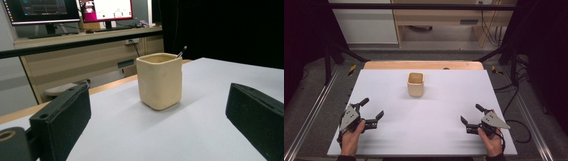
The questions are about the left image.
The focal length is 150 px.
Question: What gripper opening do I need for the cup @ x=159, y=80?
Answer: It measures about 9.4 cm.

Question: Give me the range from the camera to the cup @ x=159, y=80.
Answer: Somewhere near 28.6 cm.

